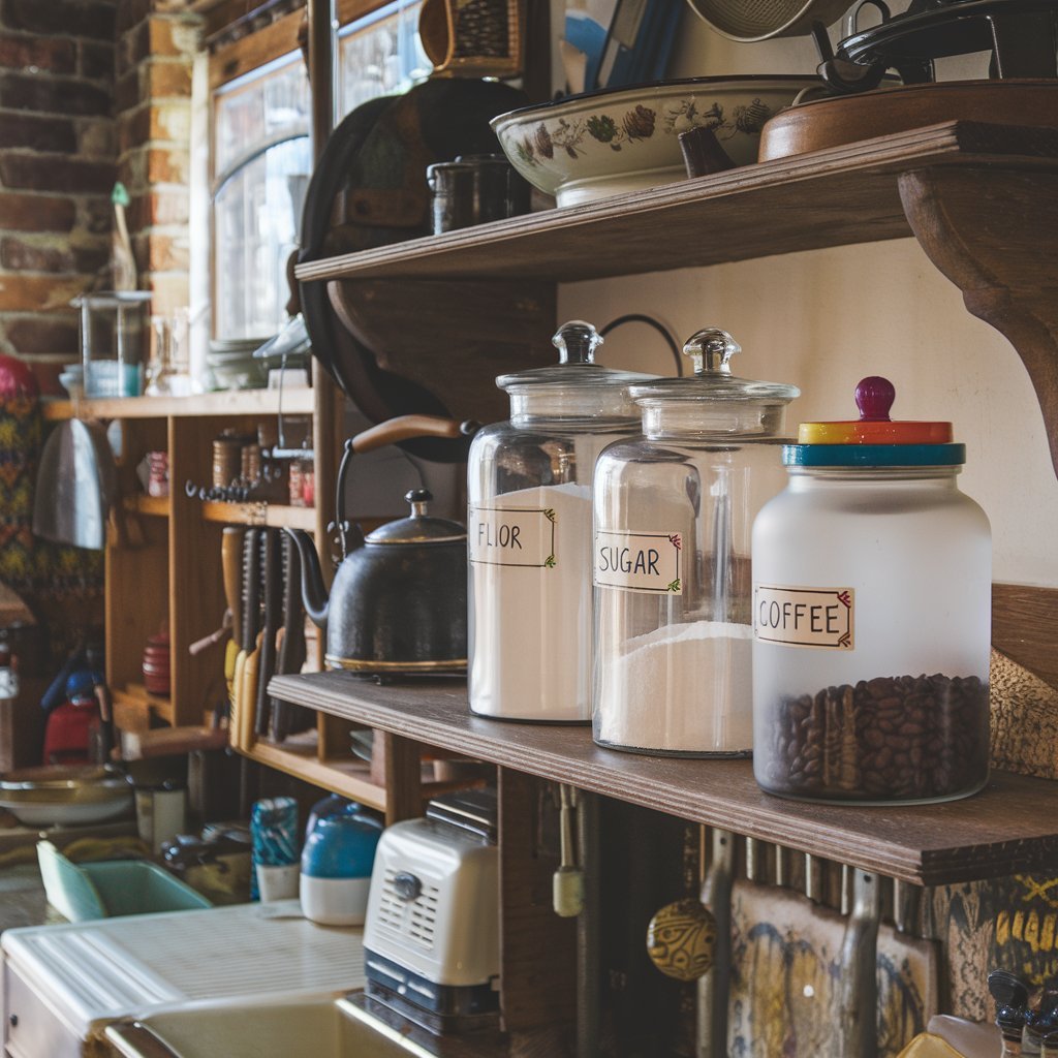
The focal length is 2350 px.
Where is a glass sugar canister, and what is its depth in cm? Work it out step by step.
Position in the image: (681, 558)
Edges: (659, 751), (713, 329)
Size in the image = sqrt((713 - 659)^2 + (751 - 329)^2) = 425 px
Physical size: about 30.5 cm
Distance from the camera = focal length * physical size / size in the image = 2350 * 30.5 / 425 = 168.6 cm
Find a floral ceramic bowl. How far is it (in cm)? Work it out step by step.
Position in the image: (636, 132)
Edges: (510, 158), (818, 85)
Size in the image = sqrt((818 - 510)^2 + (158 - 85)^2) = 317 px
Physical size: about 24.1 cm
Distance from the camera = focal length * physical size / size in the image = 2350 * 24.1 / 317 = 178.7 cm
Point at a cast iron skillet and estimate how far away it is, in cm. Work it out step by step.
Position in the image: (327, 182)
Edges: (362, 410), (415, 87)
Size in the image = sqrt((415 - 362)^2 + (410 - 87)^2) = 327 px
Physical size: about 31.8 cm
Distance from the camera = focal length * physical size / size in the image = 2350 * 31.8 / 327 = 228.5 cm
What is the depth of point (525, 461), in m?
1.830
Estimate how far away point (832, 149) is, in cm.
150.8
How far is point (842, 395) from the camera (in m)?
1.918
